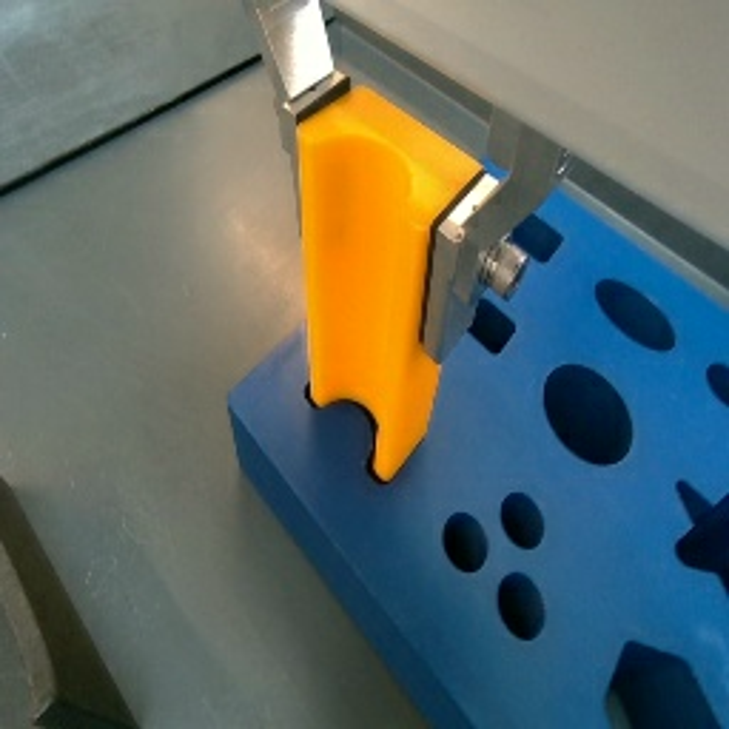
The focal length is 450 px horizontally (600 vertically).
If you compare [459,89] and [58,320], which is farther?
[459,89]

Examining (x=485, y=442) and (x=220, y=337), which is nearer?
(x=485, y=442)

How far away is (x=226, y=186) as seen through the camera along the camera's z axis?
0.341 meters

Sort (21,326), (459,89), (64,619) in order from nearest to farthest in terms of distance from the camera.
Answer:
(64,619), (21,326), (459,89)

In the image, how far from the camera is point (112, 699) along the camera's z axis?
17.2 centimetres

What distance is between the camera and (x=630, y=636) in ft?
0.541

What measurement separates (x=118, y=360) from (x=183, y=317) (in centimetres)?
4.2

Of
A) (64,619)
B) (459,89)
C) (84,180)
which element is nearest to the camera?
(64,619)

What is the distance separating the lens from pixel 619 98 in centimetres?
6.5

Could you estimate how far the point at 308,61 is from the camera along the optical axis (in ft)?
0.421

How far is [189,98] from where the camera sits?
0.391 m

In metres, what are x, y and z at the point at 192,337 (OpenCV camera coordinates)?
(-0.101, -0.012, 0.274)

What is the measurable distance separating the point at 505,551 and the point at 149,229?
27.8cm

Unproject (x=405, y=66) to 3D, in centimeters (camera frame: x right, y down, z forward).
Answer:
(4.9, -22.3, 44.2)

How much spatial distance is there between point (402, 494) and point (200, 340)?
15.4cm

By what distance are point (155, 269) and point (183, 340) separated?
0.053 meters

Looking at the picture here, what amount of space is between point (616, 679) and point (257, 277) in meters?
0.257

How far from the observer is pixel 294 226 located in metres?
0.326

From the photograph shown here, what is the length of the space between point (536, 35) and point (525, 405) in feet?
0.517

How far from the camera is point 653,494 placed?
19.3cm

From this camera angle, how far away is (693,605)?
0.565 feet

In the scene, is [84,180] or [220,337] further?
[84,180]

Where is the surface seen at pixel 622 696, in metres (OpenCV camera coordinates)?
(0.120, 0.112, 0.198)
